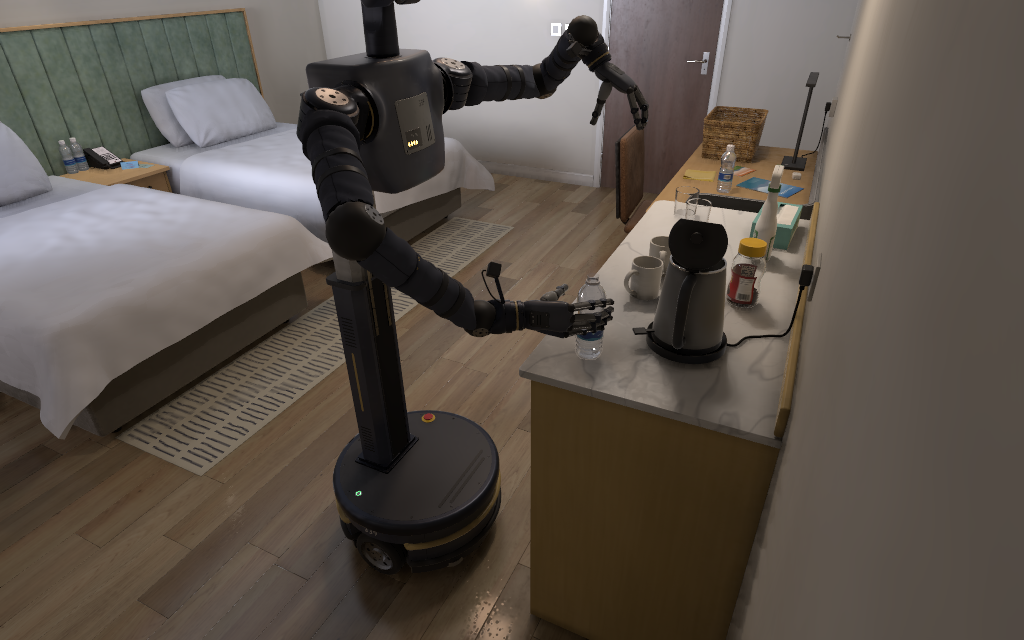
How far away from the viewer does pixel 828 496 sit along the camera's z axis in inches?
19.59

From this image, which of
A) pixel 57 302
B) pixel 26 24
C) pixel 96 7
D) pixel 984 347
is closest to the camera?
pixel 984 347

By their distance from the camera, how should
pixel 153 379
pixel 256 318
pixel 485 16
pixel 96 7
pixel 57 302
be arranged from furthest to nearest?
pixel 485 16 > pixel 96 7 > pixel 256 318 > pixel 153 379 > pixel 57 302

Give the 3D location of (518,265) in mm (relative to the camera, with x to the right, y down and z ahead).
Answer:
(41, -343, 3788)

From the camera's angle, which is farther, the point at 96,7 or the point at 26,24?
the point at 96,7

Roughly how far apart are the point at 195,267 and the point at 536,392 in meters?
1.856

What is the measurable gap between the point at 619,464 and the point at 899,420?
1038 mm

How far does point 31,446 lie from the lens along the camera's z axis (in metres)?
2.410

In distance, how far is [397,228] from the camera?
383.6 cm

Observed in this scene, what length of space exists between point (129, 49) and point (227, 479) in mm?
3353

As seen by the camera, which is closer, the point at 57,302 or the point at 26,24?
the point at 57,302

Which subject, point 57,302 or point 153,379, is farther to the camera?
point 153,379

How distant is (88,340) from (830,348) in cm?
237.1

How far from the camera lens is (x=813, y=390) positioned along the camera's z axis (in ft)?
2.696

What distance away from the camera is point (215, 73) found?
4632mm

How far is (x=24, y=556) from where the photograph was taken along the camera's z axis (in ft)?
6.424

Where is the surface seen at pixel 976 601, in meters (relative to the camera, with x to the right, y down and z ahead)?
(0.143, 0.086, 0.185)

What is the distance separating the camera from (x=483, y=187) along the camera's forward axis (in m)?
4.423

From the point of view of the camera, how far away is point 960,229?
0.298 m

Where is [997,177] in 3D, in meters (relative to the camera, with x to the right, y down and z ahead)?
(0.210, -0.062, 0.260)

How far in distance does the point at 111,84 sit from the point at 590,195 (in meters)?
3.457

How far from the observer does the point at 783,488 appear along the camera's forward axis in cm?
92.1

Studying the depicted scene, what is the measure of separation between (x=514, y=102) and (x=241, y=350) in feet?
10.405
